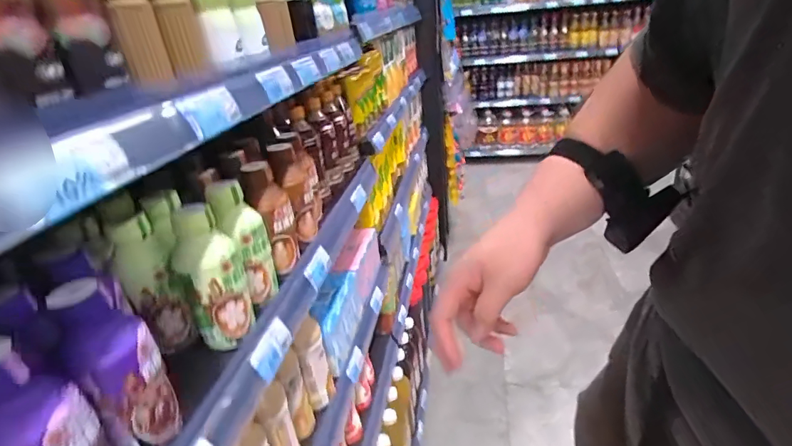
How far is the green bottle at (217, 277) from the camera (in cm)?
48.8
